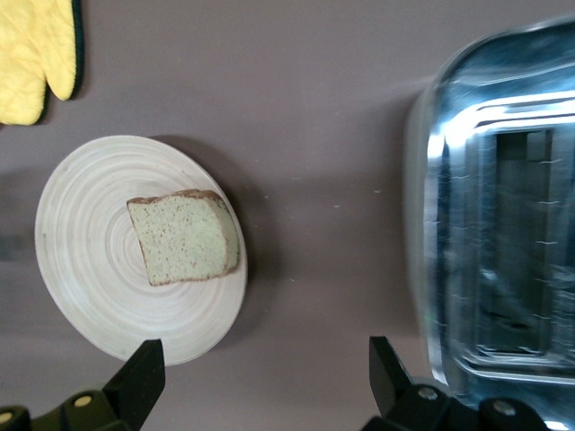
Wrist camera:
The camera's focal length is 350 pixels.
finger-to-plate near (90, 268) gap: 16 inches
the steel toaster horizontal offset from tool tip: right by 6 inches
the toast offset from gripper (L/R): left by 5 inches
fingertips to the steel toaster along approach axis: 2 inches
